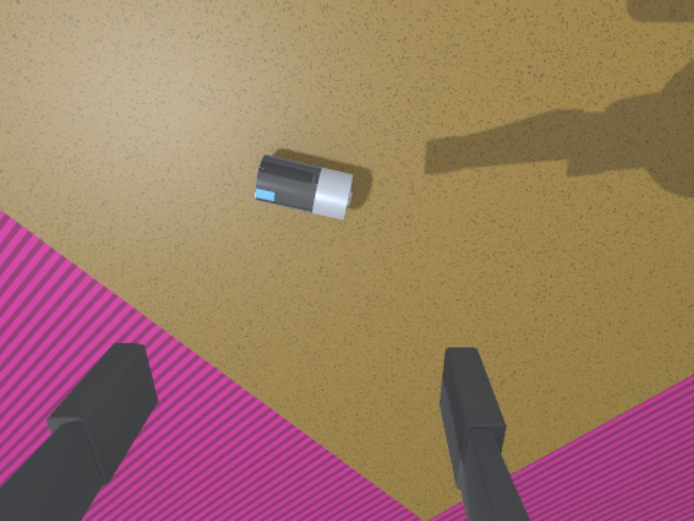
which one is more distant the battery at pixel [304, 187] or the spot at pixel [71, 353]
the spot at pixel [71, 353]
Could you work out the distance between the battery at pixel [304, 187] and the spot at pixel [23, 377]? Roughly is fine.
roughly 132 centimeters
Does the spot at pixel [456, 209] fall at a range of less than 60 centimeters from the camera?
yes
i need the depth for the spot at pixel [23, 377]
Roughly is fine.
roughly 120 centimeters
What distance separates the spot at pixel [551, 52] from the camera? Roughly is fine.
roughly 22 centimeters
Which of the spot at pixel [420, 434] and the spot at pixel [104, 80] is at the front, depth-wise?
the spot at pixel [104, 80]
